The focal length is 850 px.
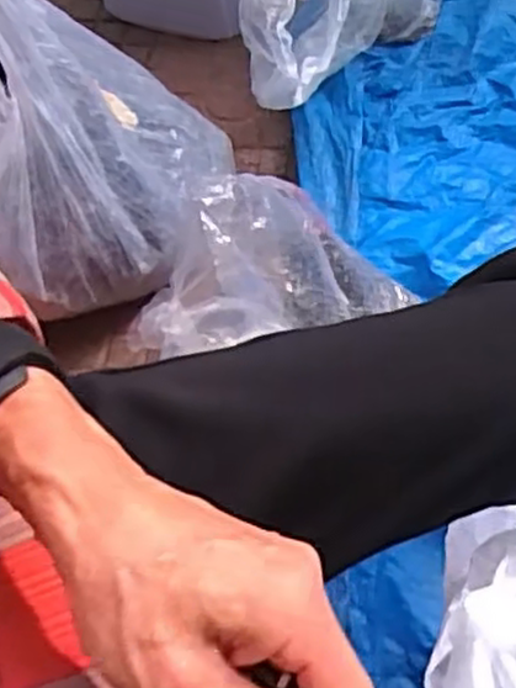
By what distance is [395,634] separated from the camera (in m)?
0.784

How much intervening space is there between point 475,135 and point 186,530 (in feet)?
2.626

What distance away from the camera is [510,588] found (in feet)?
1.498

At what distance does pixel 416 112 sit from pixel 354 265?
29.5 centimetres

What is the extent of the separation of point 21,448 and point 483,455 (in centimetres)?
20.1

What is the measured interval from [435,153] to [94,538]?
2.550 ft

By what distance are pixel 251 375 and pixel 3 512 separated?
0.124 metres

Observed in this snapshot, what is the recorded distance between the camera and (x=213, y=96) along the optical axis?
1.083m

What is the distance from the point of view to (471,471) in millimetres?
407

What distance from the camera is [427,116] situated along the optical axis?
993 millimetres

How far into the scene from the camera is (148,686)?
28.3 centimetres

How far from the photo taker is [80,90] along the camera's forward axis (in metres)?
0.744

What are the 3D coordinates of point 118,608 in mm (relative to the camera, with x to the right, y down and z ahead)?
(-39, 76, 289)

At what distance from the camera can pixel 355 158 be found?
97.2 cm

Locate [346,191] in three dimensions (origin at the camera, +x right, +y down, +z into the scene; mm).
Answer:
(100, -172, 946)

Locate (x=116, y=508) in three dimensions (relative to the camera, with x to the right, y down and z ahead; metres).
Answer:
(-0.044, 0.050, 0.304)

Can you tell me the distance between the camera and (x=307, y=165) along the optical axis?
3.180 ft

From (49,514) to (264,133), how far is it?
2.595 ft
